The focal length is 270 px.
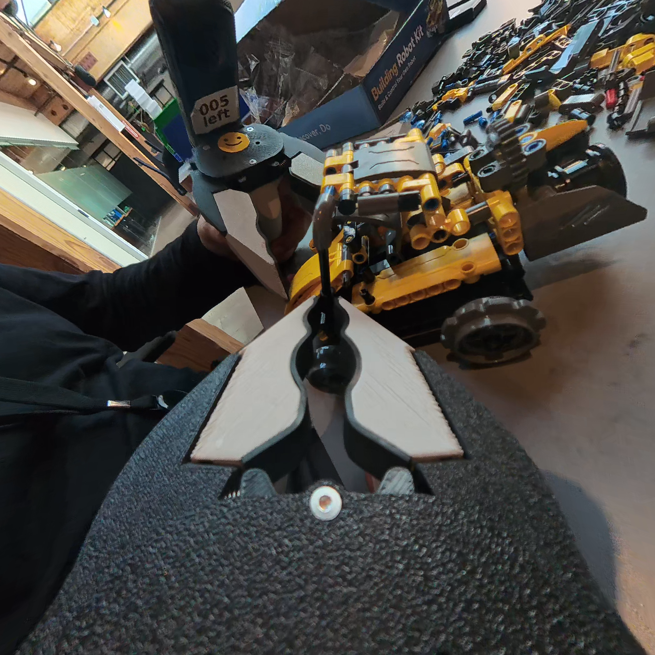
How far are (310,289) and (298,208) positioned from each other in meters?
0.127

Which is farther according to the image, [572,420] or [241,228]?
[241,228]

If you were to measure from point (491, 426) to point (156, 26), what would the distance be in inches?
10.16

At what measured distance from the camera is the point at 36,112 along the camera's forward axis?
495.4 cm

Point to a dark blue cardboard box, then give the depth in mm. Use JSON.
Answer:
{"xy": [354, 71], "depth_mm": 366}

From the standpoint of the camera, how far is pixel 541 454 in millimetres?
106

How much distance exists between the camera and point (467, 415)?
74mm

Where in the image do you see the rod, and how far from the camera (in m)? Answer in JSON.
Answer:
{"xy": [324, 280], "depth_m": 0.126}

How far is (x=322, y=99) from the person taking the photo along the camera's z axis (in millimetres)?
388

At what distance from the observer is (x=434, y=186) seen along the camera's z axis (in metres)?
0.108

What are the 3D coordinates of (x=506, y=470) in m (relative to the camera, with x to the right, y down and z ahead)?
(0.040, 0.032, 0.061)

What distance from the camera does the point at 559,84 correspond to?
208 millimetres

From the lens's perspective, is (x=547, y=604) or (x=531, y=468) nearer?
(x=547, y=604)

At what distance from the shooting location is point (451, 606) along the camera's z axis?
0.040 m

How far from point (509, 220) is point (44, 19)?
7.665 m

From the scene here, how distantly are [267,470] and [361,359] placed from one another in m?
0.044

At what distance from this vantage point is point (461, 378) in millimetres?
138

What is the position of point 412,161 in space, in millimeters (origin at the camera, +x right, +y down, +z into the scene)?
(37, -72, 119)

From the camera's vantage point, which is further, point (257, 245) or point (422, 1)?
point (422, 1)
